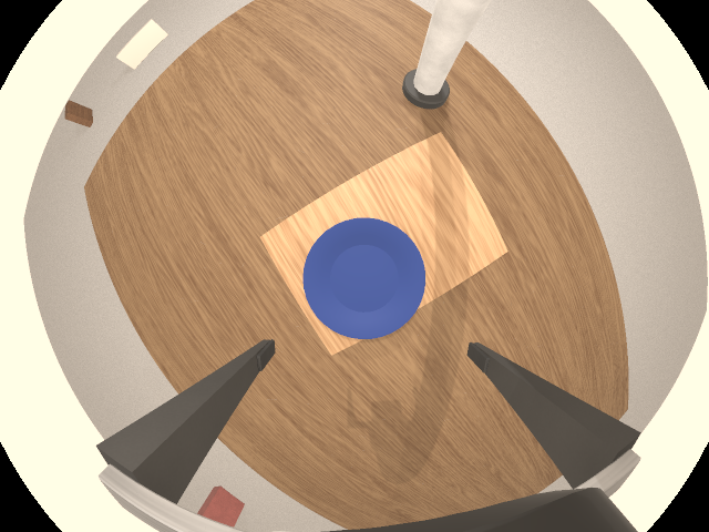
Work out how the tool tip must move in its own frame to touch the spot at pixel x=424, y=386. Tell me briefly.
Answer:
Move 12.4 centimetres right, 22.0 centimetres down and 29.1 centimetres forward.
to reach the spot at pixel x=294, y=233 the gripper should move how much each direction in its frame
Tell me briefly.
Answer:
Should be 11.8 centimetres left, 7.2 centimetres up and 30.0 centimetres forward.
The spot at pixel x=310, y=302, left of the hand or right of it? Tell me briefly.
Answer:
For the spot at pixel x=310, y=302, it's left.
